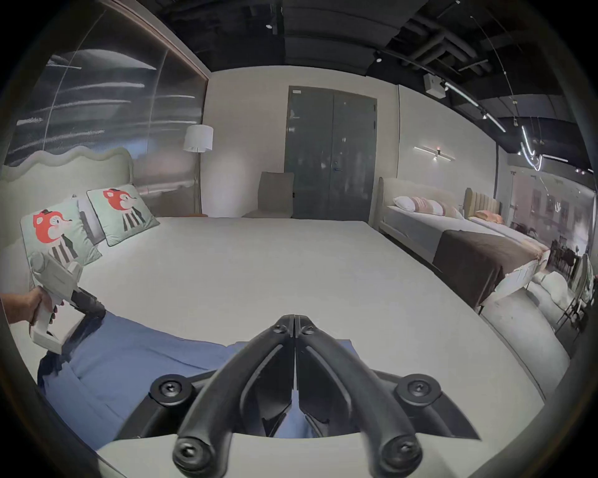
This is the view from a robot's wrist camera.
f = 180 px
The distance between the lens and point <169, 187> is 68.8 in.
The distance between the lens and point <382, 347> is 10.5 in.
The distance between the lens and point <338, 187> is 105.3 in.
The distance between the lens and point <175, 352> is 8.5 in.
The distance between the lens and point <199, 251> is 24.4 in.
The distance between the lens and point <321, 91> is 83.4 in.
